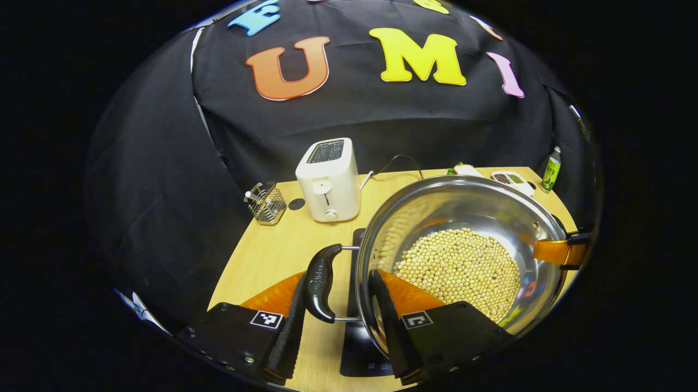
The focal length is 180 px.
Would you say pixel [465, 137] sits under 20 cm away from the camera? True or false? false
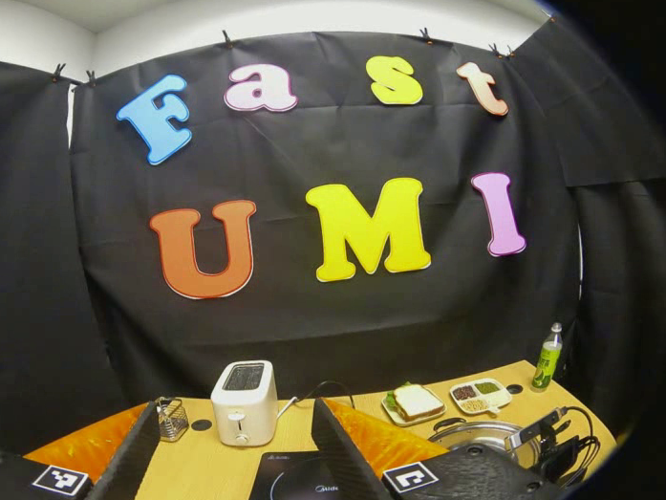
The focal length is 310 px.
Would you say pixel [276, 228] sits under 160 cm away from the camera? True or false? true
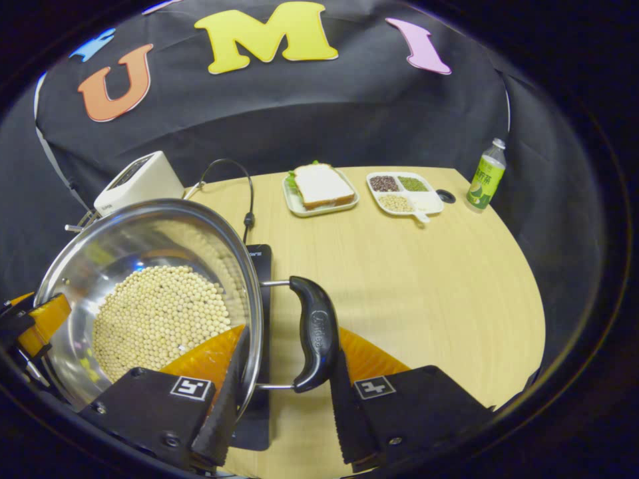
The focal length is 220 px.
Would you say pixel [313, 172] sits under 100 cm away from the camera? True or false? true
